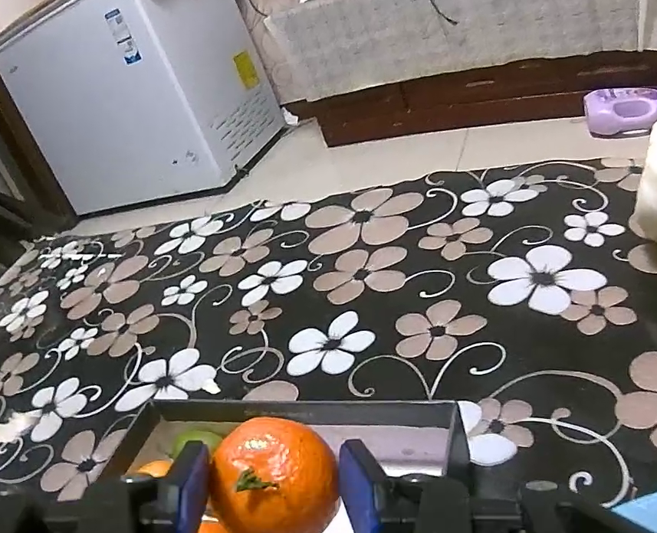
(1) What's the camera's distance to the pale tiled floor at (383, 158)? I need it in centimeters.
Solution: 174.3
(2) What's the camera's distance to the spot at (356, 355)? I need it in centimeters.
Solution: 34.0
(3) What's the camera's distance to the spot at (379, 522)? I need it in centimeters.
Solution: 9.4
